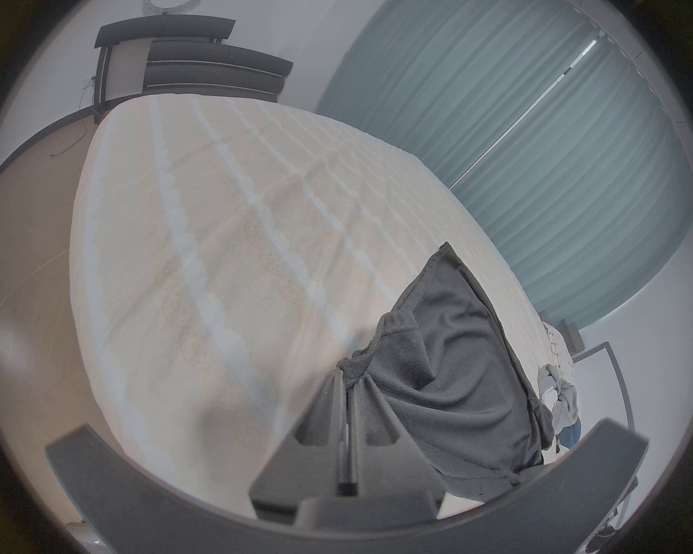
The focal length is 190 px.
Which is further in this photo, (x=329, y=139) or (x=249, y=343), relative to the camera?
(x=329, y=139)

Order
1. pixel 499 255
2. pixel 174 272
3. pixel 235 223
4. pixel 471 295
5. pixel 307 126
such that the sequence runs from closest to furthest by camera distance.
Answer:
pixel 174 272
pixel 235 223
pixel 471 295
pixel 307 126
pixel 499 255

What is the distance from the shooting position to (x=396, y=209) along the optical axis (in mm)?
329

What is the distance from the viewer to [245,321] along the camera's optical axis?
11.0 centimetres

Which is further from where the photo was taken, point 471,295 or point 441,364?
point 471,295

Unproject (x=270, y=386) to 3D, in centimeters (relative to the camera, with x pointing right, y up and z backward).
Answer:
(-4.5, -6.6, -9.8)

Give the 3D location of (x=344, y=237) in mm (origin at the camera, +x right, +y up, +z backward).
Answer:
(-1, 43, -206)

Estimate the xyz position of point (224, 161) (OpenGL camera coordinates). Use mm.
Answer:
(-139, 132, -171)

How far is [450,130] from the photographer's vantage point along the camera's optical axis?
1065mm

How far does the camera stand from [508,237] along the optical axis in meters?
1.125

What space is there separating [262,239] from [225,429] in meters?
0.137

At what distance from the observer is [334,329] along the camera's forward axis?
0.469ft

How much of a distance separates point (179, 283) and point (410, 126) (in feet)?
5.854

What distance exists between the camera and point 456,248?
16.13 inches

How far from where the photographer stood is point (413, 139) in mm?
1260

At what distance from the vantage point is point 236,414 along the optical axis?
0.261 feet

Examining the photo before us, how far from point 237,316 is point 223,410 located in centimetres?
5.8

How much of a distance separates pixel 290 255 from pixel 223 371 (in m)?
0.102

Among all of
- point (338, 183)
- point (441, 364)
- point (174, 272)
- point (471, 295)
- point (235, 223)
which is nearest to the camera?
point (174, 272)

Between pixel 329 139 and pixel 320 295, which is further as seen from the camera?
pixel 329 139

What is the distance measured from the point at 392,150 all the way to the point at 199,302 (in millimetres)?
891

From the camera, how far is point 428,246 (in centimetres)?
31.9

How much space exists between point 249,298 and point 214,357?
0.147ft
